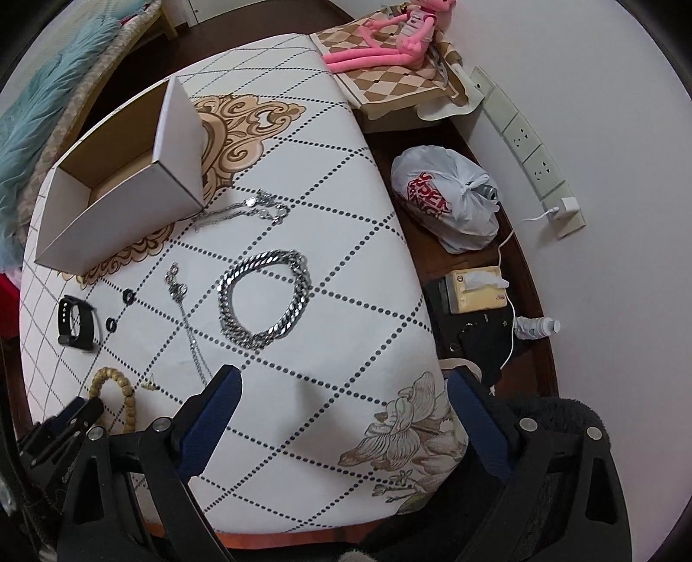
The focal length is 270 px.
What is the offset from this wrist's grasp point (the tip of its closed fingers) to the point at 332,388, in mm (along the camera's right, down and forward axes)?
(-8, 24, 35)

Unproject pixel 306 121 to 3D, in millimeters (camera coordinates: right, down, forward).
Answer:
(-33, -153, 200)

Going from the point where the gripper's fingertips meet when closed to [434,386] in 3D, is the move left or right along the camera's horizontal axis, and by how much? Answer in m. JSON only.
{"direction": "right", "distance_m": 0.059}

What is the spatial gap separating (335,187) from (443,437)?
0.197 metres

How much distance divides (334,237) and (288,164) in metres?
0.075

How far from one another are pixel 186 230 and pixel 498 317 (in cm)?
65.0

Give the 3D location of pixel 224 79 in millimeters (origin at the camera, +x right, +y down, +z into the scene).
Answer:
(-145, -260, 219)

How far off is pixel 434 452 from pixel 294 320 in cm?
13.5

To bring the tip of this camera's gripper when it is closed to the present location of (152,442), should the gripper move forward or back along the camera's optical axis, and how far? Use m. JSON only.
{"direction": "back", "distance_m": 0.074}

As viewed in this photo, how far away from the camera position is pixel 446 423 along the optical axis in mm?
161

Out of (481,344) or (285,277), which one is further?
(481,344)

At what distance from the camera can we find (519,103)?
13.96 inches

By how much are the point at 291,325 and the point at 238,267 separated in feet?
0.183

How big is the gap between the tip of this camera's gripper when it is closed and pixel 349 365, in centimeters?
3.9

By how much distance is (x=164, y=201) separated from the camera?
155 mm

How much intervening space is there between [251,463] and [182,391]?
0.241 ft

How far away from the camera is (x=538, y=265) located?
1.656 ft

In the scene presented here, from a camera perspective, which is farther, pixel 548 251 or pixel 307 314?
pixel 548 251

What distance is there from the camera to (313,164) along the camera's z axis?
7.56 inches

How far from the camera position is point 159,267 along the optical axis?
17.9 centimetres

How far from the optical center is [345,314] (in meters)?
0.172

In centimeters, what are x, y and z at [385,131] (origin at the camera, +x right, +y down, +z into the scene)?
(10.7, -42.8, 60.3)

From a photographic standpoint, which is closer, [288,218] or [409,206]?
[288,218]

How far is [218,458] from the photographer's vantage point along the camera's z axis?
0.155 m

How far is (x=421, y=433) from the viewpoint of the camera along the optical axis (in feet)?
0.517
